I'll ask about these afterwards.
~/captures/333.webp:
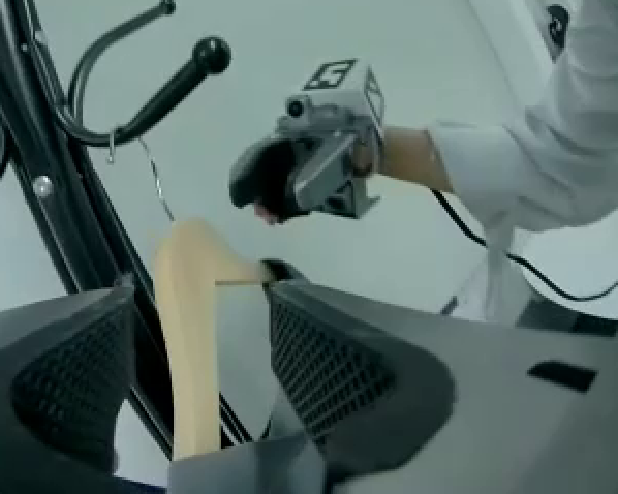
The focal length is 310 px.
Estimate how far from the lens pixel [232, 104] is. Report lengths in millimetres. It's roughly 635 millimeters from the lens.
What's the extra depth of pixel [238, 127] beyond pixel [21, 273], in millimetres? Pixel [238, 127] sits 313 millimeters further back.
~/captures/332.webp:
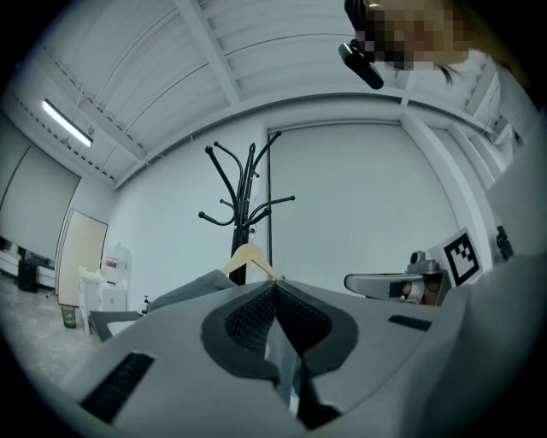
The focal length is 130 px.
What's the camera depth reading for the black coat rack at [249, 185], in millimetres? About 469 millimeters.
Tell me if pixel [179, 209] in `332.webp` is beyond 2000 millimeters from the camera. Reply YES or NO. NO
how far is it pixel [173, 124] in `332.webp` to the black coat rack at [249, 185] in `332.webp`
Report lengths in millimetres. Roughly 1941 millimeters.
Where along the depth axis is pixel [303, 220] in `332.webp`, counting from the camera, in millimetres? Its depth is about 847 millimeters.
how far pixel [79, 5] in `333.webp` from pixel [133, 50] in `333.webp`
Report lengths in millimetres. It's about 176 millimeters.
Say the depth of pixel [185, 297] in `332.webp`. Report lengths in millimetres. Looks like 186 millimeters.
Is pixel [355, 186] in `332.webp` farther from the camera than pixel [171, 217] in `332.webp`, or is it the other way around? That would be pixel [171, 217] in `332.webp`.
